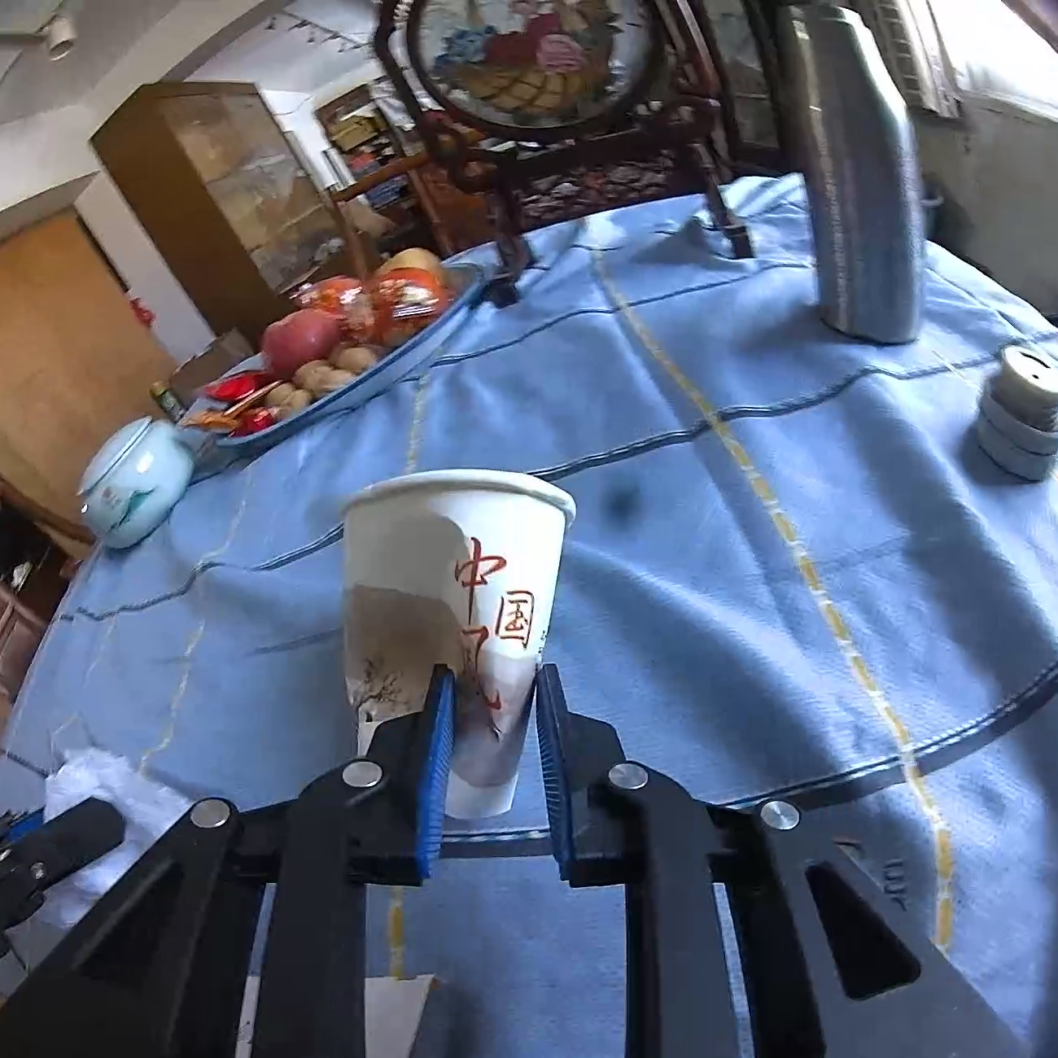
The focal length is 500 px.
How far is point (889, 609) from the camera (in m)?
0.123
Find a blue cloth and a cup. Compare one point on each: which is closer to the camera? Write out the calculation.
Blue cloth: at (808, 589), depth ≈ 14.1 cm
Cup: at (451, 556), depth ≈ 11.3 cm
Depths: 11.3 < 14.1
Closer to the camera: cup
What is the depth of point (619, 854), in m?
0.064
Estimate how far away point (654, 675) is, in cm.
14.4
